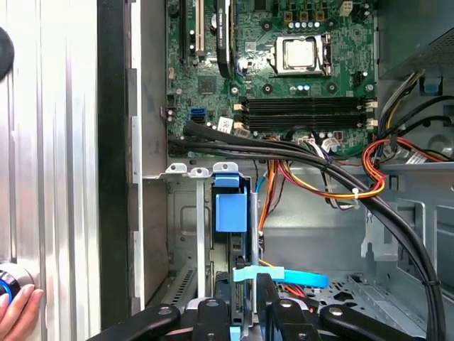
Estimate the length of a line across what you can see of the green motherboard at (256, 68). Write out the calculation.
Real size ≈ 24.5 cm
Edge pixels: (167, 68), (374, 68)
Size in the image = 374 - 167 = 207 px
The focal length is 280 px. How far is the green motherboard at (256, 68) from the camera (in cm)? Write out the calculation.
Depth = focal length · real size / size in the image = 280 · 24.5 / 207 = 33.1 cm
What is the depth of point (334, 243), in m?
0.348
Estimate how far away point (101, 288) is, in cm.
18.1
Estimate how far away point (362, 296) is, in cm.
29.1
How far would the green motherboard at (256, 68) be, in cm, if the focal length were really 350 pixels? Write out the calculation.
Depth = focal length · real size / size in the image = 350 · 24.5 / 207 = 41.4 cm
